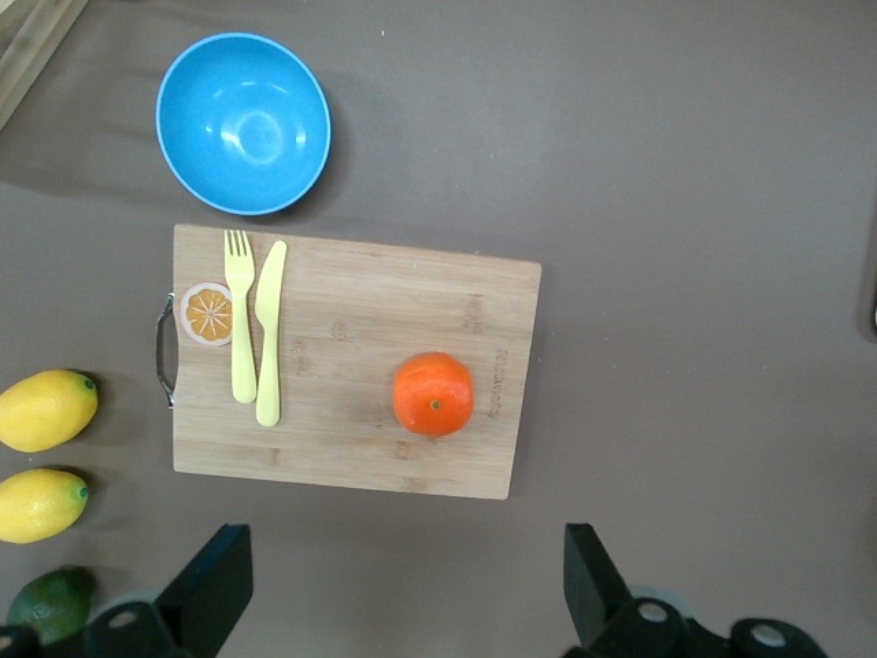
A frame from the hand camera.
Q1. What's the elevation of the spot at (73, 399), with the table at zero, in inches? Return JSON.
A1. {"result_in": 1.5}

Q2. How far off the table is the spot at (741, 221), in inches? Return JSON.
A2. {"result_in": 0.0}

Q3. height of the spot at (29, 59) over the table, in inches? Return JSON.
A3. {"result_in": 0.9}

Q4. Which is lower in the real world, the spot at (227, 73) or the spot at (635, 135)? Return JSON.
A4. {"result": "spot at (635, 135)"}

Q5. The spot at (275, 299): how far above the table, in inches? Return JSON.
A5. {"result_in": 0.6}

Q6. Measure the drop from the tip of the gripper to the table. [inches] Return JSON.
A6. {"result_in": 13.7}

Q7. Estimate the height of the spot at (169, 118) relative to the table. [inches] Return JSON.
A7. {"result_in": 1.9}

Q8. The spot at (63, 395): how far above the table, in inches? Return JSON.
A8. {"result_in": 1.6}

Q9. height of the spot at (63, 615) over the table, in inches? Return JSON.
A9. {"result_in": 2.0}

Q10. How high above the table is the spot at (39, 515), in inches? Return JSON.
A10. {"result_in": 2.1}

